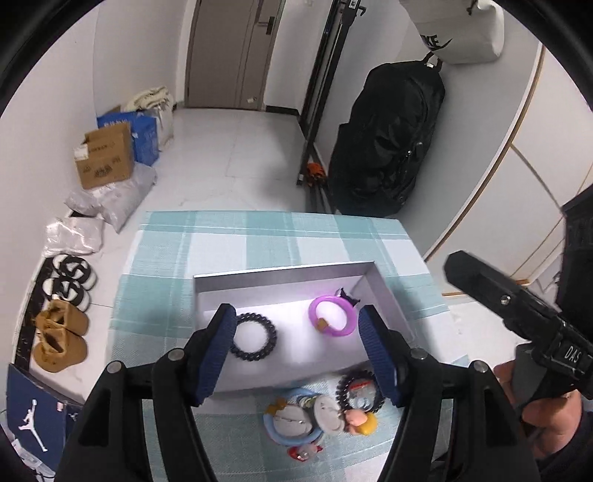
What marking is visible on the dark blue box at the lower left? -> The dark blue box bears a white silhouette of a leaping figure.
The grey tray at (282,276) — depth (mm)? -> It's roughly 210 mm from the lens.
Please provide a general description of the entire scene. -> Two black gripper arms with dark blue pads reach over a cloth-covered table, where an open box holds a black beaded bracelet and a purple band. More bands and bracelets with small ornaments lie in front of the box. Behind the table, a pale-floored hallway contains shoes, boxes and bags along the left wall, a black backpack on the right and a closed door at the far end.
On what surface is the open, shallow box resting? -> The box is resting on a table covered with a light teal and white checked cloth.
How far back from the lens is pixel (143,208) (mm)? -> Roughly 856 mm from the viewpoint.
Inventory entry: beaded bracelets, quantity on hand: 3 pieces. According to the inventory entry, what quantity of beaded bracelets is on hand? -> 3 pieces
